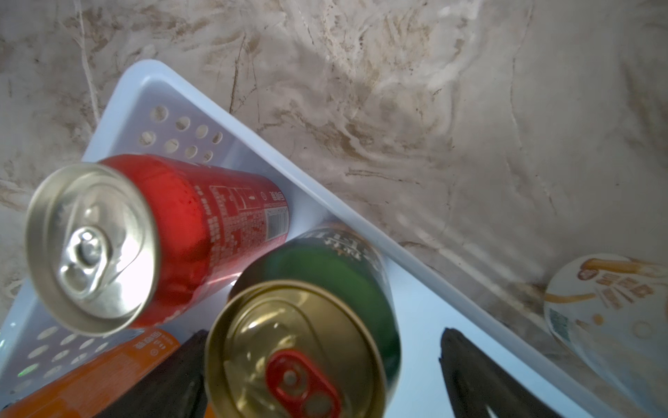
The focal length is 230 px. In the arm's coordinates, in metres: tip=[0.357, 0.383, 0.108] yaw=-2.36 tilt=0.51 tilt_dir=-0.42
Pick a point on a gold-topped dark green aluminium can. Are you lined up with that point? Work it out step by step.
Gold-topped dark green aluminium can: at (302, 356)
Spot straight below the gripper: (330, 341)
Offset right in the picture: about -0.001 m
Offset up in the picture: about 0.011 m (measured parallel to the ground, though from here the point appears below the landing spot)
Picture right, in the arm's axes = (cos(yaw), sin(yaw)) = (cos(-2.36), sin(-2.36)) = (-0.710, -0.704)
Picture up, in the arm's axes = (-sin(yaw), cos(yaw)) = (0.704, -0.710)
Move = offset right * picture right + offset up * picture up = -0.001 * (-0.710, -0.704) + 0.011 * (0.704, -0.710) = (0.008, -0.007) m
Target = tip + move = (0.357, 0.383) + (0.008, -0.007) = (0.365, 0.376) m
Length of the move = sqrt(0.008^2 + (-0.007)^2) = 0.011 m
Lined up (within 0.02 m)? 0.011 < 0.02, so yes
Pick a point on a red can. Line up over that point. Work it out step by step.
Red can: at (147, 230)
Spot straight below the gripper: (330, 341)
Offset right in the picture: about -0.054 m
Offset up in the picture: about 0.044 m
Picture right, in the arm's axes = (cos(yaw), sin(yaw)) = (cos(-2.36), sin(-2.36)) = (-0.710, -0.704)
Picture up, in the arm's axes = (-sin(yaw), cos(yaw)) = (0.704, -0.710)
Move = offset right * picture right + offset up * picture up = -0.054 * (-0.710, -0.704) + 0.044 * (0.704, -0.710) = (0.069, 0.007) m
Target = tip + move = (0.357, 0.383) + (0.069, 0.007) = (0.426, 0.390) m
Length of the move = sqrt(0.069^2 + 0.007^2) = 0.069 m
Lined up to begin with (within 0.02 m)? 0.069 >= 0.02, so no
